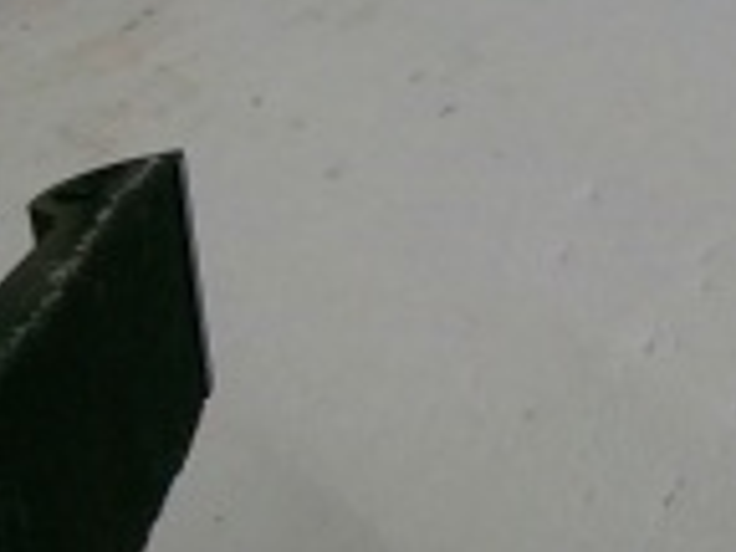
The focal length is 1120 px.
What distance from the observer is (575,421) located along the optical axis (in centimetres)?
19.6

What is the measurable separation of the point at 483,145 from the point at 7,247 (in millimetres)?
102

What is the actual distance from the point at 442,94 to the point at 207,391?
149 mm

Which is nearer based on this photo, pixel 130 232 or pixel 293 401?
pixel 130 232

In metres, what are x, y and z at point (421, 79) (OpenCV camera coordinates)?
(0.014, -0.047, 0.267)

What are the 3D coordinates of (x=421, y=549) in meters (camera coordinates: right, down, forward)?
(0.009, 0.044, 0.181)

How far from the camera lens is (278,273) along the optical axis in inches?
8.87

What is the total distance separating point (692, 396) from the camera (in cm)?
19.8

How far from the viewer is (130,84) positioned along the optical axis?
271 millimetres

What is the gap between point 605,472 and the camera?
18.8cm

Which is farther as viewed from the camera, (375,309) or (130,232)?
(375,309)

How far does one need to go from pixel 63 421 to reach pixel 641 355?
140 mm

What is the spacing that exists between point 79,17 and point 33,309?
22.4 centimetres

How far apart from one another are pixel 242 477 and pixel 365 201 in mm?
71

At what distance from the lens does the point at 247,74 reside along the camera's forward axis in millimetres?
271

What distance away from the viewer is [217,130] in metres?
0.258

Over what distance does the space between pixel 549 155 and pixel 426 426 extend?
0.078 m

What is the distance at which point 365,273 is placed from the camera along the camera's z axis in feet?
0.734

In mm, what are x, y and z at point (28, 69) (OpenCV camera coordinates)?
(-80, -50, 277)

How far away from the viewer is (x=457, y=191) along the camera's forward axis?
0.239 metres
